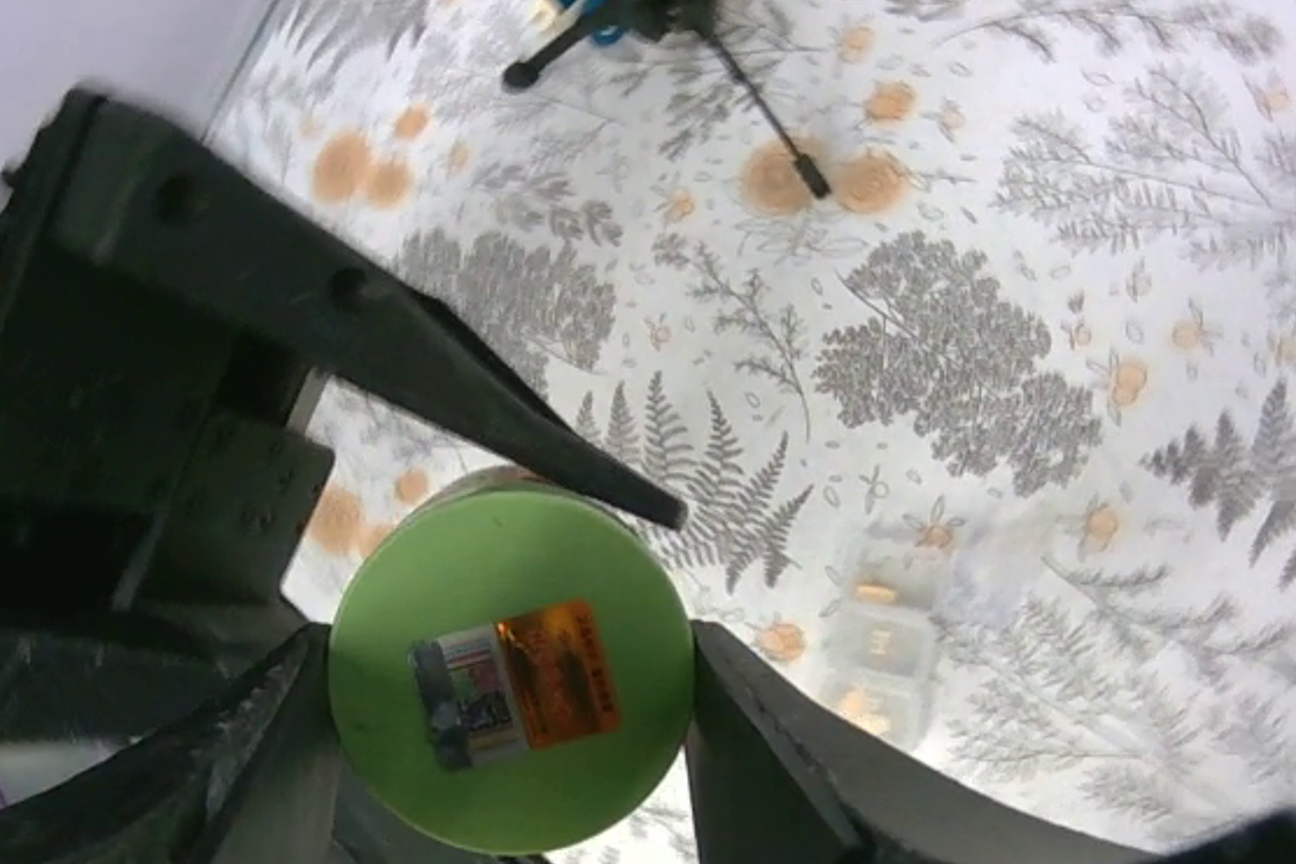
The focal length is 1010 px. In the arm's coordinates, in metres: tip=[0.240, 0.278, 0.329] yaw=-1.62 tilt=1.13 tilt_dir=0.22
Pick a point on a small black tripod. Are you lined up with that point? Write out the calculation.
Small black tripod: pixel (656, 8)
Where the gripper would land, going straight down: (512, 645)
Error right in the picture ≈ -0.071 m (as if seen from straight overhead; perspective puts the point's pixel right of the landing spot)
Error up in the picture ≈ 0.307 m
Picture right, in the arm's axes = (cos(yaw), sin(yaw)) = (cos(-1.62), sin(-1.62)) = (-0.049, -0.999)
Picture up, in the arm's axes = (-sin(yaw), cos(yaw)) = (0.999, -0.049)
Move = error right × picture right + error up × picture up = -0.071 × (-0.049, -0.999) + 0.307 × (0.999, -0.049) = (0.310, 0.056) m
Target = tip + move = (0.240, 0.278) + (0.310, 0.056) = (0.550, 0.334) m
Length of the move = √(0.310² + 0.056²) = 0.315 m
Lined up (within 0.02 m)? 0.315 ≥ 0.02, so no
